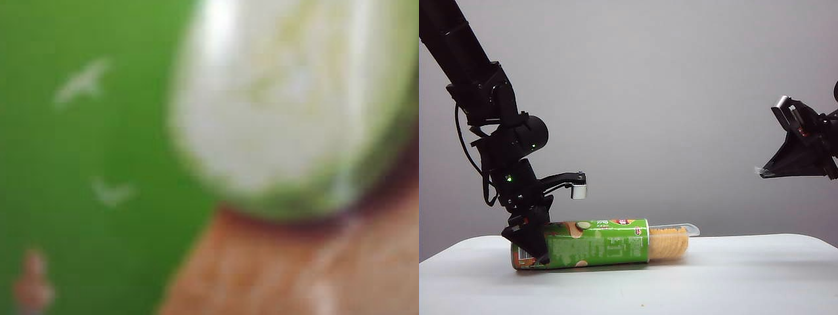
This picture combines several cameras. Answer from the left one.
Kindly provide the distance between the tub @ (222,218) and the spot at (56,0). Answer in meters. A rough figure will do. approximately 0.02m
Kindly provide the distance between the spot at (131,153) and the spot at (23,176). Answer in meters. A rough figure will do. approximately 0.01m
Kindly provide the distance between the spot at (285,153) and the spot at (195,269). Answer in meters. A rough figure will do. approximately 0.01m
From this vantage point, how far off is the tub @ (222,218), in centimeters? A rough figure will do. approximately 5cm
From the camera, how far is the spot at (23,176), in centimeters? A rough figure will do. approximately 6cm
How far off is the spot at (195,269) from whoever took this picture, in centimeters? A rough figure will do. approximately 5cm
